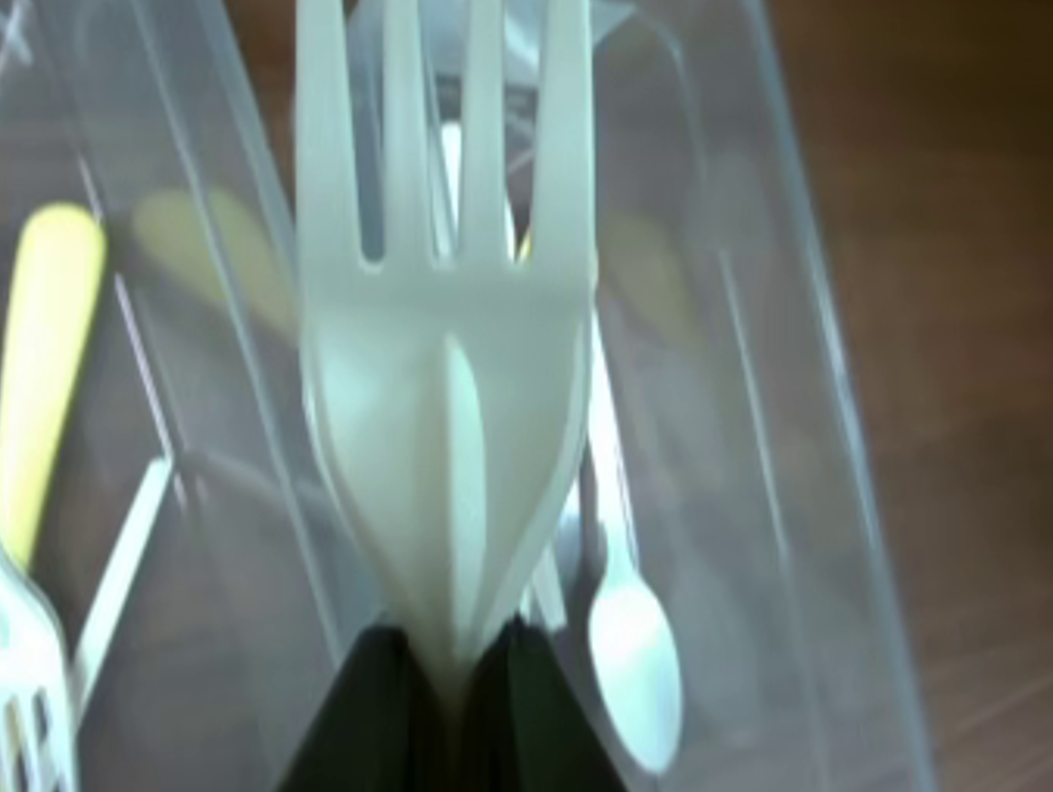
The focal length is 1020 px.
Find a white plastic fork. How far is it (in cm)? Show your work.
Position in the image: (440, 332)
Endpoints: (300, 280), (593, 280)
Size in pixels = 593 - 300 = 293 px
Physical size: about 2.7 cm
Depth = focal length * physical size / size in pixels = 1020 * 2.7 / 293 = 9.4 cm
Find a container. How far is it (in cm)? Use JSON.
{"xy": [792, 790], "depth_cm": 37.4}
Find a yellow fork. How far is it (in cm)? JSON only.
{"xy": [60, 260], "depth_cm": 27.7}
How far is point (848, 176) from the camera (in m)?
0.487
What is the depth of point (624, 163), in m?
0.409
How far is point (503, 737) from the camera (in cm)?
7.4
